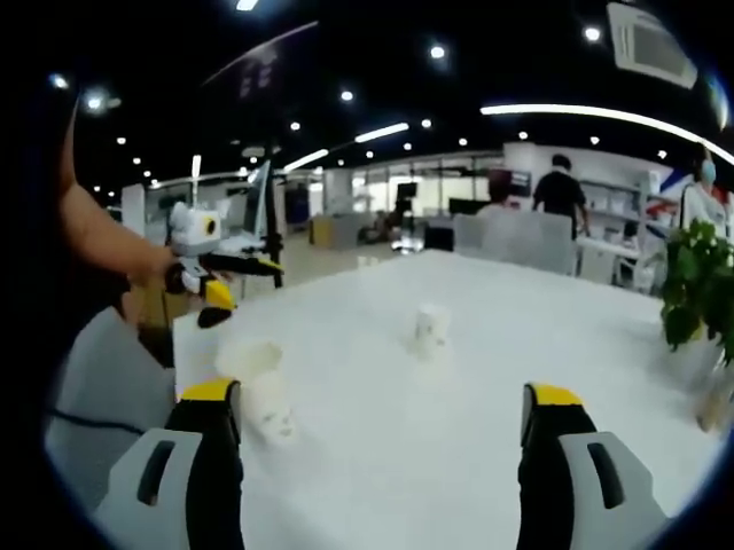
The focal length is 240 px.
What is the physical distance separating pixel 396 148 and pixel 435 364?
6.175 metres

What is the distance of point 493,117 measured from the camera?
3391mm

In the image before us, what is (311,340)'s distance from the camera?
440 mm

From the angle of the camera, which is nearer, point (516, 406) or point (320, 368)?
point (516, 406)

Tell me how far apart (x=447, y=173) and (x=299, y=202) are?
3774 millimetres

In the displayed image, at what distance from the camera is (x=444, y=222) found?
15.603ft

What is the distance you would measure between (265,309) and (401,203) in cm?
496.4

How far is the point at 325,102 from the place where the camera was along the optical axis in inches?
122.30

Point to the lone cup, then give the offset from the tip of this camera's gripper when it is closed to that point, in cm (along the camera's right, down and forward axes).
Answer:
(432,329), offset (7.0, 2.1, 23.1)

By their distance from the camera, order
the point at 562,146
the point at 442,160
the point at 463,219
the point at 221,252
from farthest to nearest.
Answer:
the point at 442,160 → the point at 562,146 → the point at 463,219 → the point at 221,252

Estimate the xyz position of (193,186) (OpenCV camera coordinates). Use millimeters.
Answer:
(-4913, -2470, 4692)

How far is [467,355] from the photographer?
0.380 metres

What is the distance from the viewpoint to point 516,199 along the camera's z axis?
259.6cm

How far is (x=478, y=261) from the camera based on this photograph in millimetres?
1054

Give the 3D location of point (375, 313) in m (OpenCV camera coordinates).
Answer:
(-0.008, 0.079, 0.560)

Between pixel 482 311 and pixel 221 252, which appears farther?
pixel 482 311

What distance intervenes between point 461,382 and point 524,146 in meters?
5.455

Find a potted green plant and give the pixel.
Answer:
(697, 287)

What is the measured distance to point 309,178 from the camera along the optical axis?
5.548m
